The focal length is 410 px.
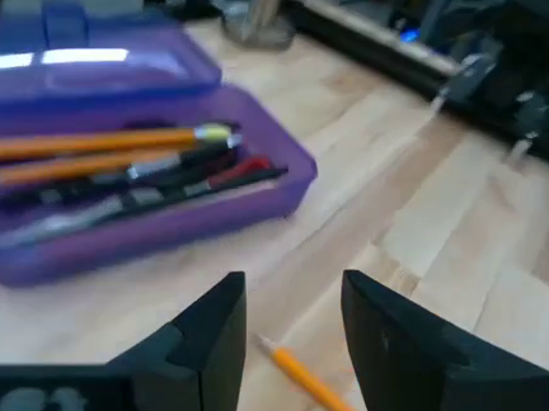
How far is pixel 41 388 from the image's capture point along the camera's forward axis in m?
0.034

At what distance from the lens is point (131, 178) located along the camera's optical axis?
275 millimetres

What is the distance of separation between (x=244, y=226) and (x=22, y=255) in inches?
5.31

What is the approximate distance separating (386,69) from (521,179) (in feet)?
0.715

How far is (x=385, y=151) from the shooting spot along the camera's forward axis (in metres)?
0.411

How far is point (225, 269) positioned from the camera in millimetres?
255

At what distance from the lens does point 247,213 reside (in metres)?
0.274

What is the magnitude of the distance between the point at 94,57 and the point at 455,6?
175.2 cm

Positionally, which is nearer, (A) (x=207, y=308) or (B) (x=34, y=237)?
(A) (x=207, y=308)

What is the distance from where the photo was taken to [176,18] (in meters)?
0.519

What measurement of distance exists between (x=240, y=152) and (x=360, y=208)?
10.6 cm

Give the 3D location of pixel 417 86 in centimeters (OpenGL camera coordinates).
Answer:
(18.0, 15.0, -53.1)

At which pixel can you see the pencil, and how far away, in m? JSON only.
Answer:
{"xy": [318, 386], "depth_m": 0.210}

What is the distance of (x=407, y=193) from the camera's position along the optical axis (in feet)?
1.201

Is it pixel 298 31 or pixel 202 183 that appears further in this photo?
pixel 298 31

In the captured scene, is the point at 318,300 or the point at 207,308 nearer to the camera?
the point at 207,308

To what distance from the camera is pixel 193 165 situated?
0.298 metres

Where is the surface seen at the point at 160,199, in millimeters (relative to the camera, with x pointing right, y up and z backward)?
(-75, 4, -268)
